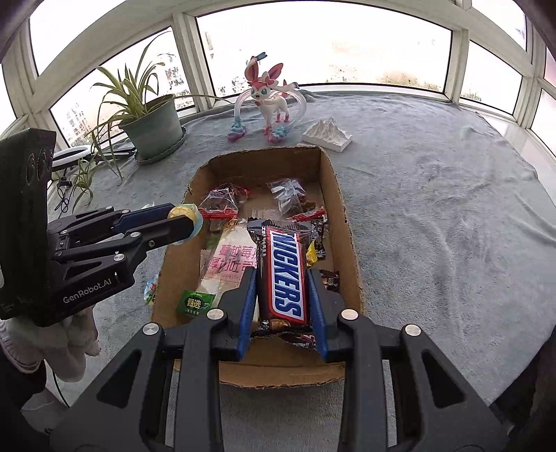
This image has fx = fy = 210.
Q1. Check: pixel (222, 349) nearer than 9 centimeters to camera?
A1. Yes

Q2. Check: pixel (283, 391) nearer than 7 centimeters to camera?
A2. No

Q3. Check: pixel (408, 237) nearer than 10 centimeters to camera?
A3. No

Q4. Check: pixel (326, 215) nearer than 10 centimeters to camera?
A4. No

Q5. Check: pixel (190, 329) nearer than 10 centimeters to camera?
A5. Yes

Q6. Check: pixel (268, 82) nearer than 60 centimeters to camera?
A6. Yes

